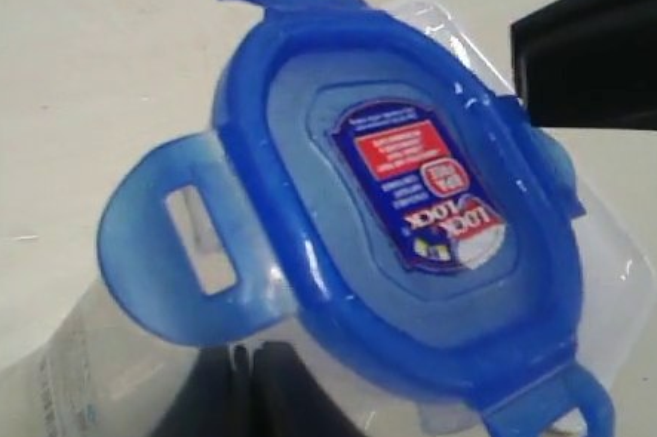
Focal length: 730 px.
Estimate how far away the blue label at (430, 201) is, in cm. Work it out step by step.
Actual size ≈ 4.0 cm
Edges: (373, 100), (469, 269)
Size in pixels = √((469 - 373)² + (269 - 100)²) = 194 px
Distance = focal length · actual size / size in pixels = 730 · 4.0 / 194 = 15.1 cm
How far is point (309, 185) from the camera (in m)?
0.135
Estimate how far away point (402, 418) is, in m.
0.344
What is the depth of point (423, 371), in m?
0.128
